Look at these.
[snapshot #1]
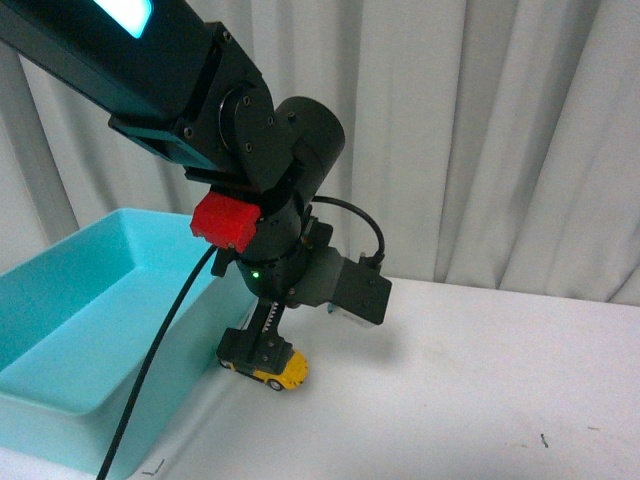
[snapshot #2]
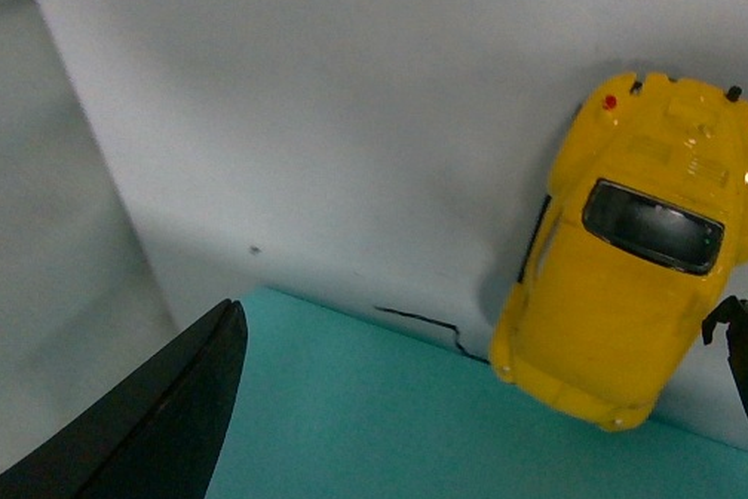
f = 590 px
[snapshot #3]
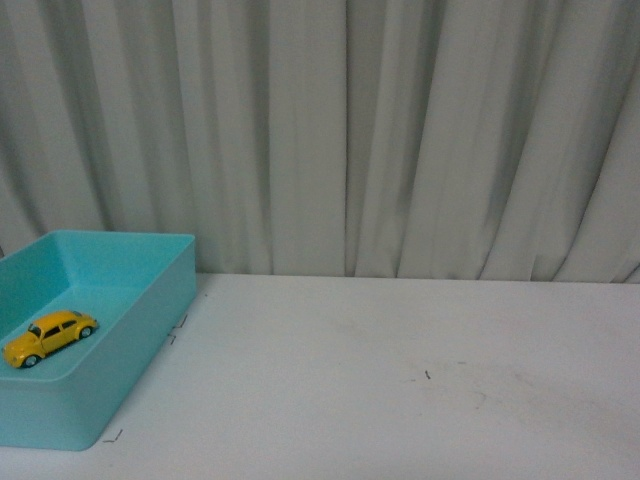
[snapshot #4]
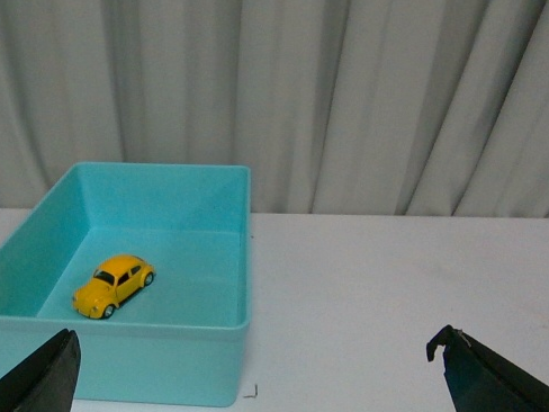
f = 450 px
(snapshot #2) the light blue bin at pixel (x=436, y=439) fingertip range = 9.1 cm.
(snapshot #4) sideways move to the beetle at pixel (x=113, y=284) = 11.2 cm to the left.
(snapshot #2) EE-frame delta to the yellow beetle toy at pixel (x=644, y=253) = 3.3 cm to the right, 0.2 cm up and 1.2 cm forward.
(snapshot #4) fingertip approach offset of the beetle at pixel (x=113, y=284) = 30.6 cm.
